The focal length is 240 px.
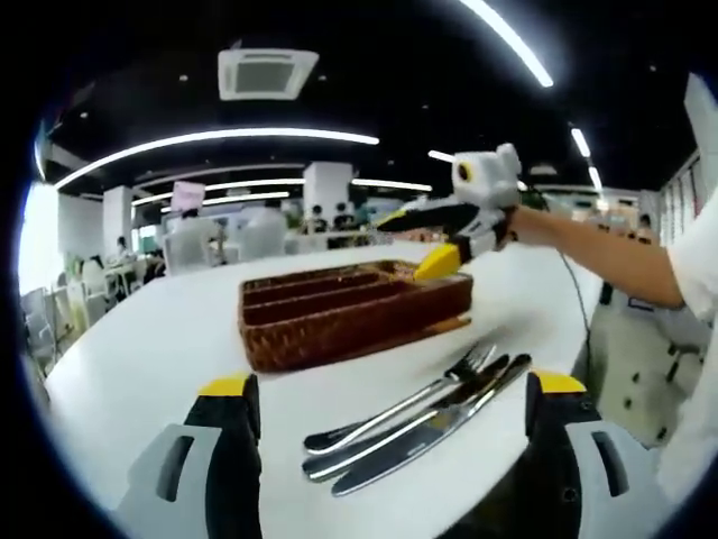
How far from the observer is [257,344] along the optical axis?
206 millimetres

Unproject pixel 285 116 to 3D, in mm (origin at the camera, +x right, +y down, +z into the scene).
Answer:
(-1256, -2118, 2434)

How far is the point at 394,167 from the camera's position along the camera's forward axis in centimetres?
418.6

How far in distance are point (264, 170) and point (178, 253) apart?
10.118 ft

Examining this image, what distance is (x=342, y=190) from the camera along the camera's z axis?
3955 millimetres

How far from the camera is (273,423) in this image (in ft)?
0.471

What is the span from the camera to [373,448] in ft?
0.416

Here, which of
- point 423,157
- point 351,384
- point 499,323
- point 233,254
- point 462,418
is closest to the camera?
point 462,418

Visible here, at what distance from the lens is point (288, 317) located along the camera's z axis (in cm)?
30.3

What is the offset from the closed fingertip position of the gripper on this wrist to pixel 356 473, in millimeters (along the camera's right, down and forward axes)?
(-12, 67, -17)

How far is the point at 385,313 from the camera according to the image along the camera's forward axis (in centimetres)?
27.9

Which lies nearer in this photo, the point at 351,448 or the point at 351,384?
the point at 351,448

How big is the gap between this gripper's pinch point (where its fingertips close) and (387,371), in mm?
104

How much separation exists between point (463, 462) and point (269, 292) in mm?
353

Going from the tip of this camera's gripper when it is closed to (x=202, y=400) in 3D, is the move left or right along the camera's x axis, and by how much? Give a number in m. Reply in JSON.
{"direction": "left", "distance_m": 0.071}

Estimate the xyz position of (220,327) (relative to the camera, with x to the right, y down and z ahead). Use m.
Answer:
(-0.254, 0.079, 0.309)

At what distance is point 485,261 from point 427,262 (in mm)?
638

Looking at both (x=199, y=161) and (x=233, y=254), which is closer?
(x=233, y=254)

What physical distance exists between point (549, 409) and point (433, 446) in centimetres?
9.4

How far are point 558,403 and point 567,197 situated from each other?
5.256m

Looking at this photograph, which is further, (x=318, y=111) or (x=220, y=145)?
(x=220, y=145)

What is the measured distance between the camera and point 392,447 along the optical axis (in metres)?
0.128

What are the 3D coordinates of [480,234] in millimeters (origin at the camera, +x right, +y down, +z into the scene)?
(101, -44, 225)

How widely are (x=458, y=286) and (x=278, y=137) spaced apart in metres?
3.931

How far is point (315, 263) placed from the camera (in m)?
0.844

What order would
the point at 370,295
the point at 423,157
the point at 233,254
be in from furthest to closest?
the point at 423,157 > the point at 233,254 > the point at 370,295

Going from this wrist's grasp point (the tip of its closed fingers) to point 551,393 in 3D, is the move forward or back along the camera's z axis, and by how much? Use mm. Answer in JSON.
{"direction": "back", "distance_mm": 53}
